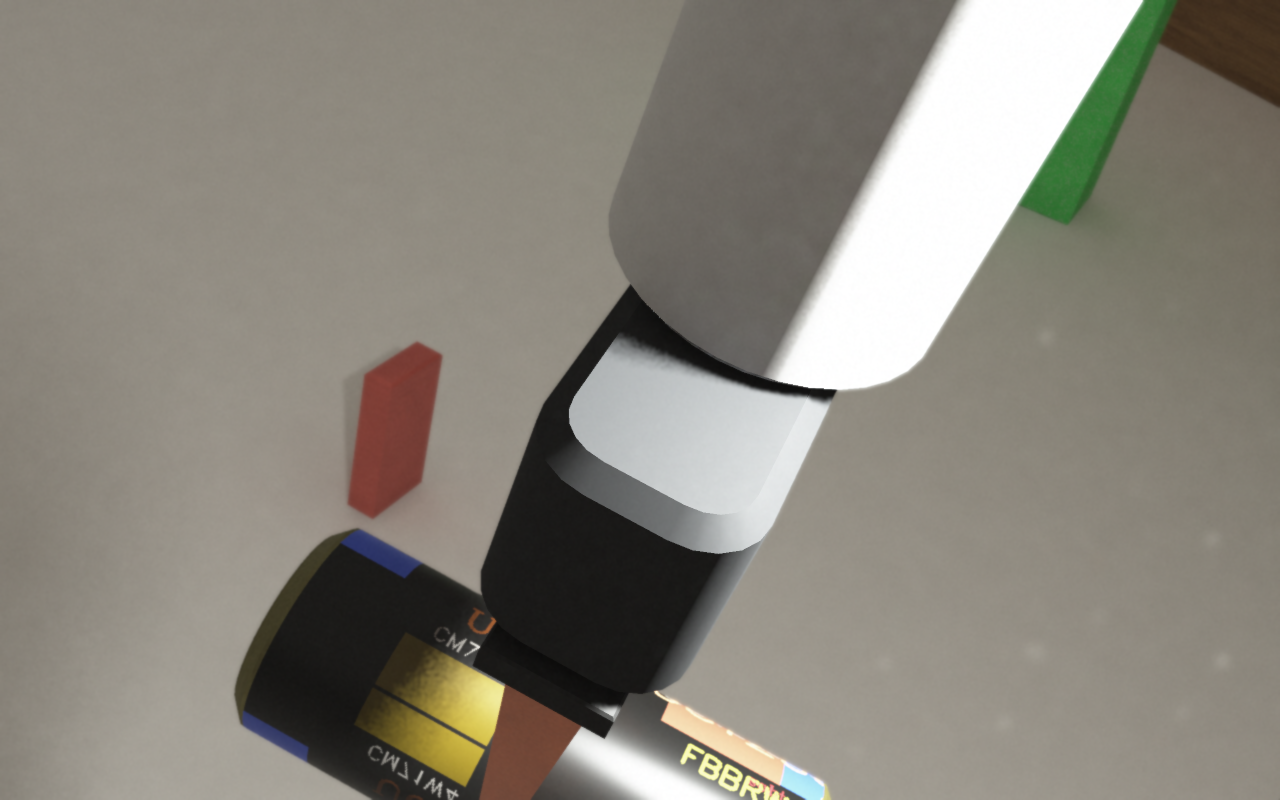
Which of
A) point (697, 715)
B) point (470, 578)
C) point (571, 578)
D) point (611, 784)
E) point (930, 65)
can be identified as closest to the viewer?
point (930, 65)

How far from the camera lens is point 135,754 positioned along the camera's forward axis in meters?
1.421

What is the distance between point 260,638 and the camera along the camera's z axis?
12.52 inches

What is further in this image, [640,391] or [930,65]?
[640,391]

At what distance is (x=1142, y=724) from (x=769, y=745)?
503 mm

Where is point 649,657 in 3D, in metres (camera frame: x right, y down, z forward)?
(0.001, 0.038, 0.210)

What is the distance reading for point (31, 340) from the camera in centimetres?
191.8

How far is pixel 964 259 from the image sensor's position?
0.201 meters

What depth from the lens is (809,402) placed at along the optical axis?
214 mm

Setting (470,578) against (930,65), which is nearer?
(930,65)

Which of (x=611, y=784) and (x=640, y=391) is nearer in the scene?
(x=640, y=391)

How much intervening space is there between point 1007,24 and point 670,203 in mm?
54

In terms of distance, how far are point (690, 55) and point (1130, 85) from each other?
284.4 cm

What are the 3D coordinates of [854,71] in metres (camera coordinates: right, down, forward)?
(0.026, -0.040, 0.175)

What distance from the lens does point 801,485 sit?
2028 millimetres

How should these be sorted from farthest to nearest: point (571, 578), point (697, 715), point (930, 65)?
point (697, 715), point (571, 578), point (930, 65)

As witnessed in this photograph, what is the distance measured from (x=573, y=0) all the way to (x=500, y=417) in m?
1.714

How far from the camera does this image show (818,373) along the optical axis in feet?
0.685

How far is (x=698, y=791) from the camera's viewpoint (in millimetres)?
313

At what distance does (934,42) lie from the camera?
17.0 centimetres

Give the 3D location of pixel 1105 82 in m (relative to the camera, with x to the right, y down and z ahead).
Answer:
(0.910, -0.621, 2.807)

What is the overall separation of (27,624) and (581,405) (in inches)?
58.76

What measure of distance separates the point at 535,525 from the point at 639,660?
0.027 metres
